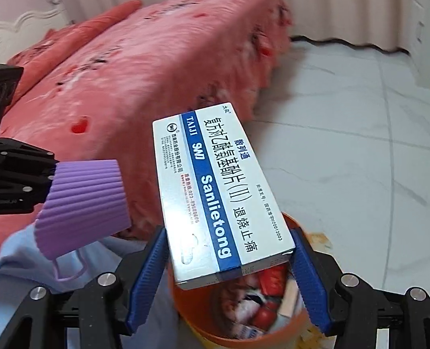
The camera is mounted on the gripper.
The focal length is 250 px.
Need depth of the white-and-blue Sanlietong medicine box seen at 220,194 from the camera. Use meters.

0.129 m

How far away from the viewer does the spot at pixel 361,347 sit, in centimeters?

4.5 cm

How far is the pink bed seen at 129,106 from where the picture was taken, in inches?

18.8 in

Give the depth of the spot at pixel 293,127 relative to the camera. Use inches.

39.3 in

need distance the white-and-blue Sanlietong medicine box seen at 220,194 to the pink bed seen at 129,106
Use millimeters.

420 mm

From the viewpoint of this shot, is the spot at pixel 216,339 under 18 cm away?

no

